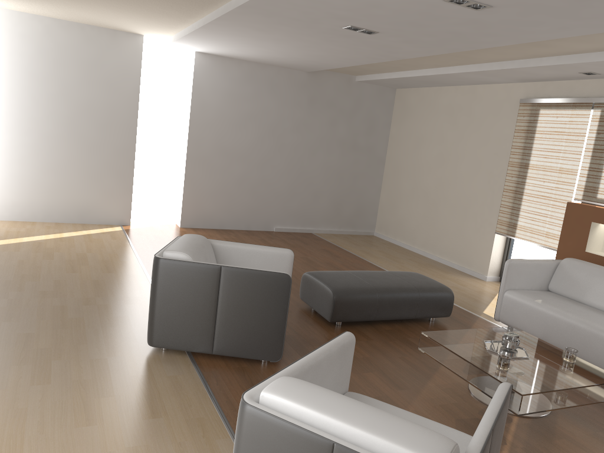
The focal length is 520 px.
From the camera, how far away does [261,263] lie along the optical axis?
13.3 ft

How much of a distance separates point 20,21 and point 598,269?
6952 millimetres

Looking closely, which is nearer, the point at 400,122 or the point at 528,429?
the point at 528,429

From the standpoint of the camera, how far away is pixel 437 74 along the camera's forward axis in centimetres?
660

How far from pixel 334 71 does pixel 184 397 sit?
635cm

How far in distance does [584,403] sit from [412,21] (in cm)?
292

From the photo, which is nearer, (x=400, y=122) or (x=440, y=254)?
(x=440, y=254)

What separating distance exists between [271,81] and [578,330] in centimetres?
543

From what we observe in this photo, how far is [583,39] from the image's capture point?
14.0ft

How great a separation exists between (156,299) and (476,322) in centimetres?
311

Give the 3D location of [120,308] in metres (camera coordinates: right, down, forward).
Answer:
(-1.46, 0.66, 4.20)

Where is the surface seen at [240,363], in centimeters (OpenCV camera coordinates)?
(-41, 92, 349)

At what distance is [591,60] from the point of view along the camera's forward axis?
469 cm

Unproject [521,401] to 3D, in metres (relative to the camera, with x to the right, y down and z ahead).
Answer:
(1.21, 0.96, 2.87)

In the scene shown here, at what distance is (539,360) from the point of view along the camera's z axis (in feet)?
11.1

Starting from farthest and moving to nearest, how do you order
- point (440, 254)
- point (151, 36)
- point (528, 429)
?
point (440, 254) → point (151, 36) → point (528, 429)

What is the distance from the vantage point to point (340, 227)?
8851 millimetres

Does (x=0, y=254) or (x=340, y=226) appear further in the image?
(x=340, y=226)

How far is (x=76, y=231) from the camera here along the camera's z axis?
664 centimetres

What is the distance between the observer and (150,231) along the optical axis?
718 centimetres

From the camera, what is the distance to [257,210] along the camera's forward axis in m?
8.15

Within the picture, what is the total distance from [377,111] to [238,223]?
2969 millimetres

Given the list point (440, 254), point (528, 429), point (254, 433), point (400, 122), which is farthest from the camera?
point (400, 122)
